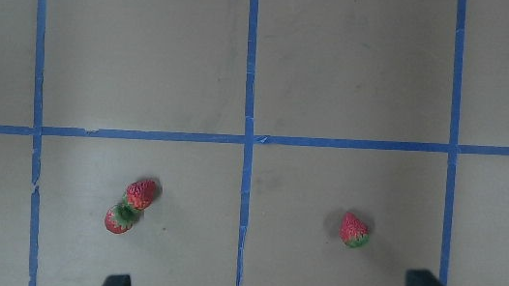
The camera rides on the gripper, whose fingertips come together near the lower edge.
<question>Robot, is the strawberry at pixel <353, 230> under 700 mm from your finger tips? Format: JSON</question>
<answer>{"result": true}</answer>
